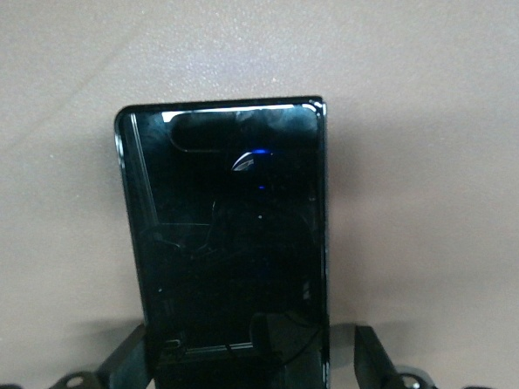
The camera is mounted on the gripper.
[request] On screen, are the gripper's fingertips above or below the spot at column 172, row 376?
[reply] Above
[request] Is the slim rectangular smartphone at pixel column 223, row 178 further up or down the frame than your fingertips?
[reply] Up
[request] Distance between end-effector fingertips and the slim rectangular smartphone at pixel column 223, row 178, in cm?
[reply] About 8.7 centimeters
